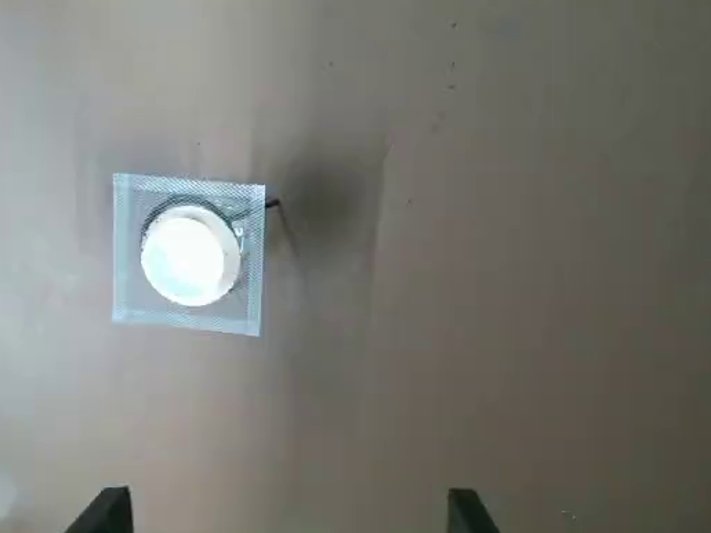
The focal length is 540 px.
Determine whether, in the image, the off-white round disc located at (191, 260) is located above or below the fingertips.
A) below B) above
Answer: B) above
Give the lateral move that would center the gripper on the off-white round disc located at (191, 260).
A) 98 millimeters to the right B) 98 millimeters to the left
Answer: B) 98 millimeters to the left
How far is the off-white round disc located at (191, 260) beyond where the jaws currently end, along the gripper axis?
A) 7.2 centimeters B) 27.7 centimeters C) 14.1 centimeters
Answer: B) 27.7 centimeters
